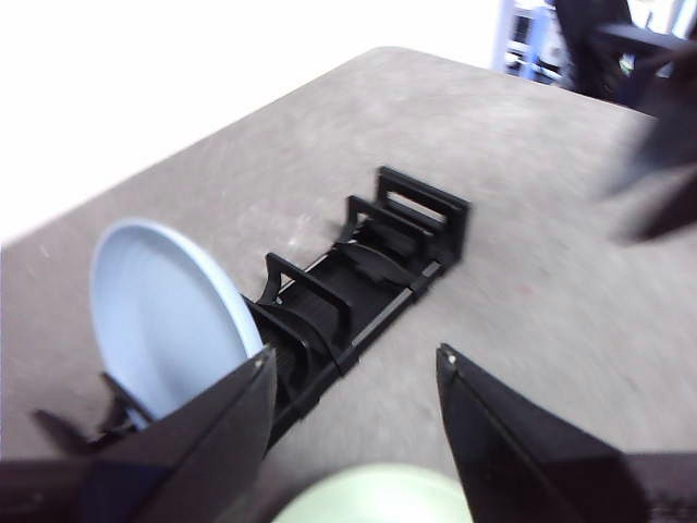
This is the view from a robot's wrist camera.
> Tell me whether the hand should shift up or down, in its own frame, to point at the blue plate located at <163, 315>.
Down.
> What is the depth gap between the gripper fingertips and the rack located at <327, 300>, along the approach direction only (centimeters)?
27.9cm.
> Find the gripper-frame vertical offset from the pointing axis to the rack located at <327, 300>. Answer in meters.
0.111m down.
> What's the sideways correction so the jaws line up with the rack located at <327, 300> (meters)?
0.026m to the left.
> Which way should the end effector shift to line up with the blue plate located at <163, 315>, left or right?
Left.
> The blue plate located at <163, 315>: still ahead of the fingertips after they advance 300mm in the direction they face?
No.
